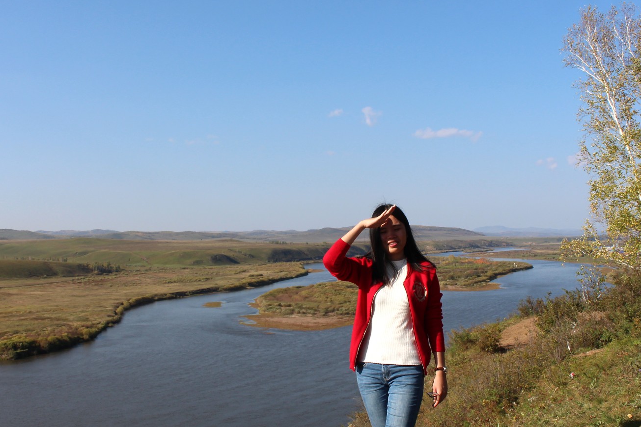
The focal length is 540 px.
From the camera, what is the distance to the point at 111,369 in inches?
1189

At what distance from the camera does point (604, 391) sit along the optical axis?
7827mm

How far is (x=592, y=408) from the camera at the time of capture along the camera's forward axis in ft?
23.5

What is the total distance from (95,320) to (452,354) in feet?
120

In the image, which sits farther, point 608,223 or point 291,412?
point 291,412

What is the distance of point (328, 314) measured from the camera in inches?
1844

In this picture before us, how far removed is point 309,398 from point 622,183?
14.6 metres

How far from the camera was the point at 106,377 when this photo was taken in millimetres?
28651

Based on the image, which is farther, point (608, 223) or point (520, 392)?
point (608, 223)

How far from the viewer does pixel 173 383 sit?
26.9m

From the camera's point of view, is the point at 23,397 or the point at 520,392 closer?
the point at 520,392

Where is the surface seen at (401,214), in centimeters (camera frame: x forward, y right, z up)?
(415, 63, -1)

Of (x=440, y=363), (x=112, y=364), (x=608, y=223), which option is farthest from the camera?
(x=112, y=364)

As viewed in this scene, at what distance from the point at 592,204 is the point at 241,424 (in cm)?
1432

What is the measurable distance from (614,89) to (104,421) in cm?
2246

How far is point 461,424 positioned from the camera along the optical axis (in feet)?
27.3

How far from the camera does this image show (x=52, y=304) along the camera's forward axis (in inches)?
2215

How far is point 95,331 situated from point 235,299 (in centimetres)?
2293

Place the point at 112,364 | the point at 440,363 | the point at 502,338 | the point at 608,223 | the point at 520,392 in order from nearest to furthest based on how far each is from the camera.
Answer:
the point at 440,363
the point at 520,392
the point at 608,223
the point at 502,338
the point at 112,364

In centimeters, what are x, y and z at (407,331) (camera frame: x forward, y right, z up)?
(394, 64, -86)

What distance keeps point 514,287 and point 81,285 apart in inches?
2350

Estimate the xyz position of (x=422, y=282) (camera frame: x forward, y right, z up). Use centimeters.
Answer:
(401, 76, -52)

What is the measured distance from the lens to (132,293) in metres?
68.5
